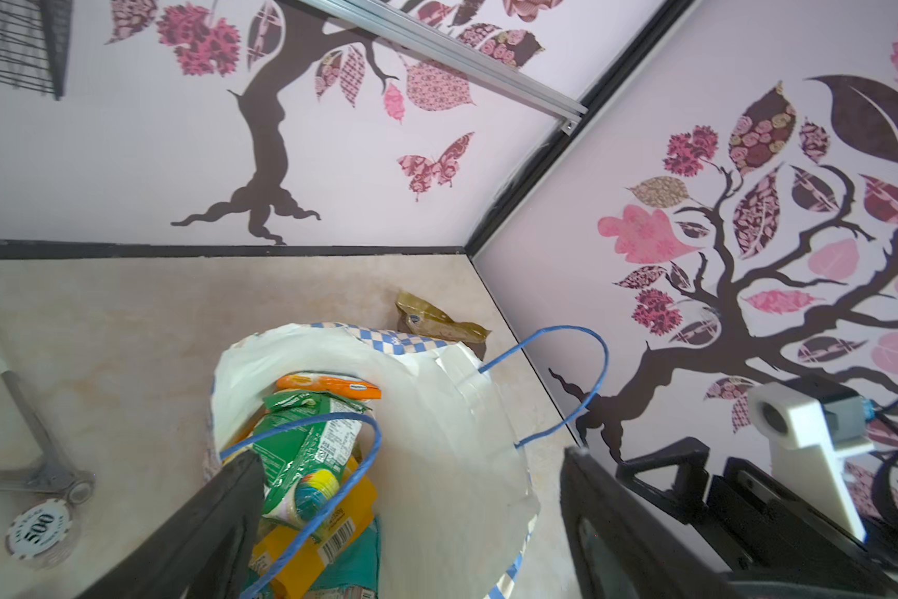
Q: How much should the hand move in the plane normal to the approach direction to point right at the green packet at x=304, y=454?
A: Move the gripper 0.110 m left and 0.242 m down.
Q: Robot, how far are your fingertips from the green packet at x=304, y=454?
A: Something like 0.326 m.
